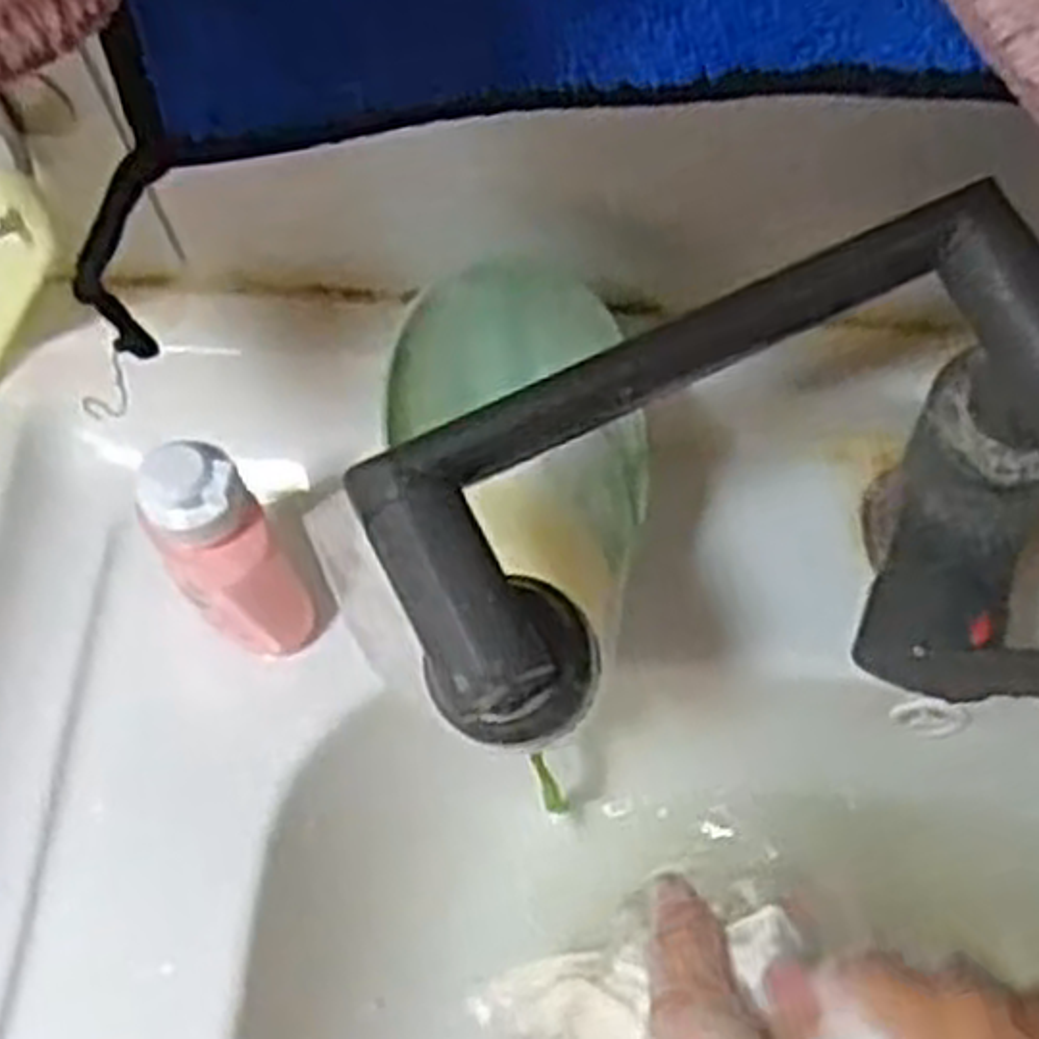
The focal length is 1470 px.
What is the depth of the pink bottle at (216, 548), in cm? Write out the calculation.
Edge pixels: (155, 446), (285, 656)
Physical size ≈ 8.0 cm
Size in pixels = √((285 − 155)² + (656 − 446)²) = 247 px
Distance from the camera = focal length × physical size / size in pixels = 1470 × 8.0 / 247 = 47.6 cm
